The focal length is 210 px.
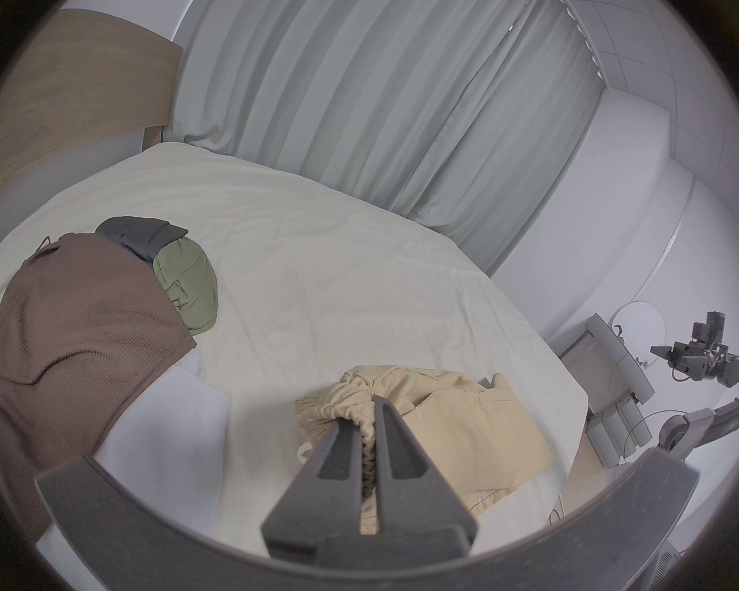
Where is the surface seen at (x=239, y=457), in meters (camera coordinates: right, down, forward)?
(-0.118, 0.149, 0.139)

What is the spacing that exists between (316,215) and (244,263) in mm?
361

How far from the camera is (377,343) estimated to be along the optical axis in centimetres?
33.7

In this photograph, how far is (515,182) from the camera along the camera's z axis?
1.327 m

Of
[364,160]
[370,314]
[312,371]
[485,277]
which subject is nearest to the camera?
[312,371]

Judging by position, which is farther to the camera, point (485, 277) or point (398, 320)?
point (485, 277)

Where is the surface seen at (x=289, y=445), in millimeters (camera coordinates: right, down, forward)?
(-78, 149, 170)

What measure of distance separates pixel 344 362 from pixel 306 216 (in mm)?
475

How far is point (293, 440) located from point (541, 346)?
3.440 feet

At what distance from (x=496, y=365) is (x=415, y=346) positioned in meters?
0.252

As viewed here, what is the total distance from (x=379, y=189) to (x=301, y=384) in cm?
125.9

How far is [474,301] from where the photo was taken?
2.351 feet

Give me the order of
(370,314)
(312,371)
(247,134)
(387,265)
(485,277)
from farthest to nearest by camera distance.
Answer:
1. (485,277)
2. (247,134)
3. (387,265)
4. (370,314)
5. (312,371)

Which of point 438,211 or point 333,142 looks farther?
point 438,211

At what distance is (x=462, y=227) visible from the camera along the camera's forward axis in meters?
1.528

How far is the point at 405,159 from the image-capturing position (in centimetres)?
111.2

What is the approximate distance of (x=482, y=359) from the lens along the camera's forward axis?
1.461ft

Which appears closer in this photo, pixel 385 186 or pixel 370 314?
pixel 370 314

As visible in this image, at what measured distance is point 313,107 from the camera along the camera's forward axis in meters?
0.762

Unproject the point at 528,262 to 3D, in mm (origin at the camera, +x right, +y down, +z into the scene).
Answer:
(1536, -309, 1693)

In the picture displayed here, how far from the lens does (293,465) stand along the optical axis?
0.517 feet

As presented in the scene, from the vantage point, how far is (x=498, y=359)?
47.5cm

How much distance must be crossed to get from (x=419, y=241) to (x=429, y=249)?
2.52 inches
